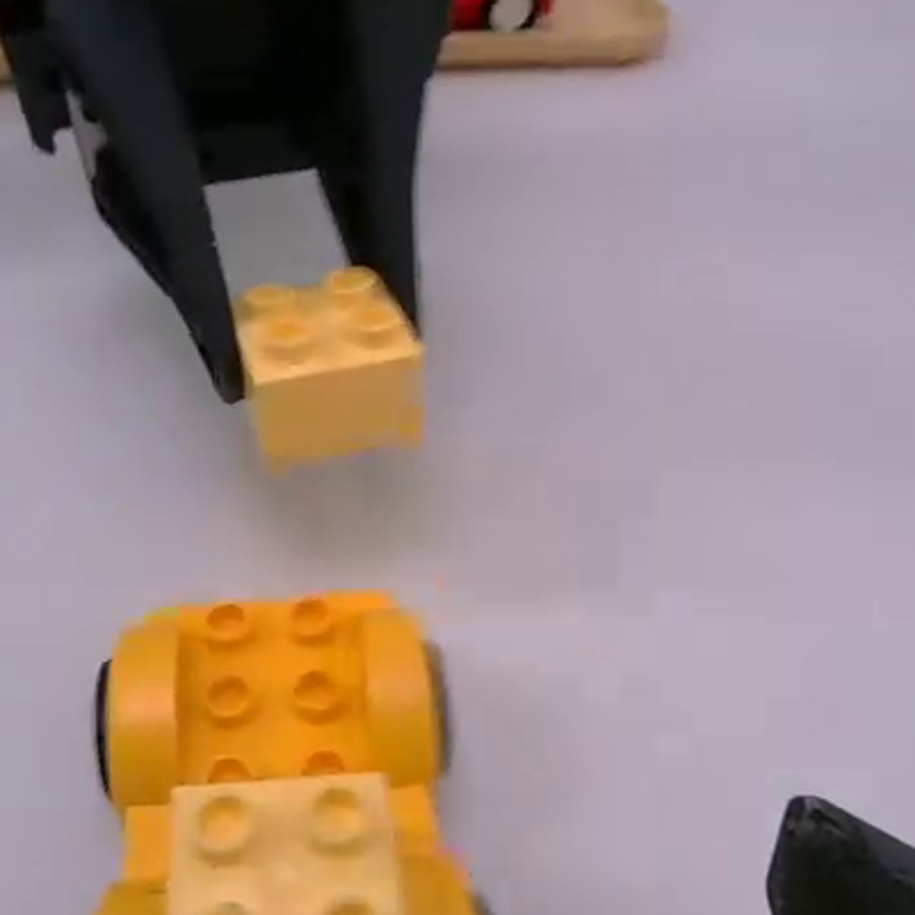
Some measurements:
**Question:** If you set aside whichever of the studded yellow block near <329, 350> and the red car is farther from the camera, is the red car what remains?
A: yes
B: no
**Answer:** B

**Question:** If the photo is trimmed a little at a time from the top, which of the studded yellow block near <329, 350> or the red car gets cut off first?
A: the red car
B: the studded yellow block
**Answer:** A

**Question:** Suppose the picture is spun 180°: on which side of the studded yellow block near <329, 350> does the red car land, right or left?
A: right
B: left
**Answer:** B

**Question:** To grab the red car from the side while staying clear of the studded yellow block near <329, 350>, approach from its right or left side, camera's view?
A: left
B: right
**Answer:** B

